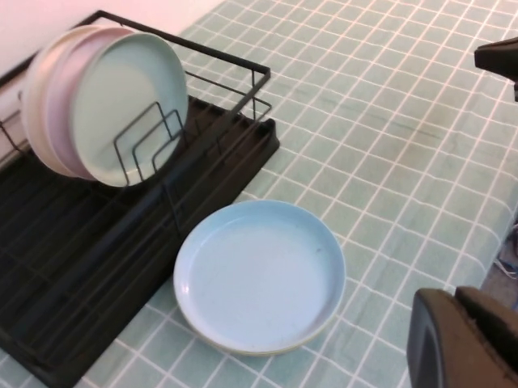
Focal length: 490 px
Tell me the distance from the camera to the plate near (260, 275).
21.9 inches
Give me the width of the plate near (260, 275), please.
7.4 inches
